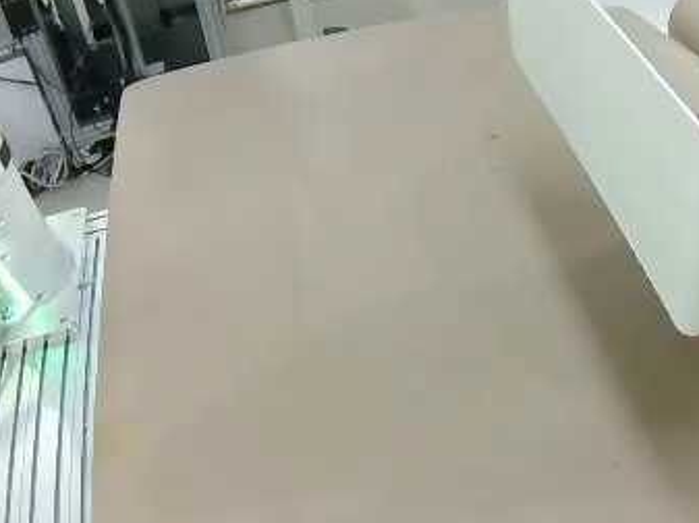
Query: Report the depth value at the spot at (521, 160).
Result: It's roughly 30.2 inches from the lens.
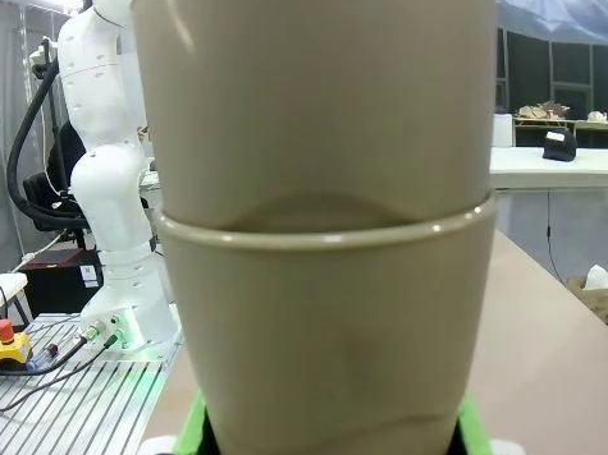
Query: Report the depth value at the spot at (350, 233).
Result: It's roughly 2.6 inches from the lens.
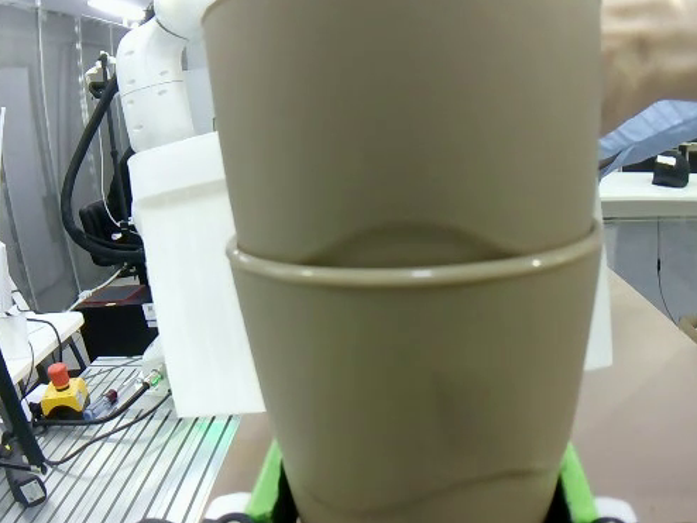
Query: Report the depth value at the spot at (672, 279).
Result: It's roughly 103.4 inches from the lens.
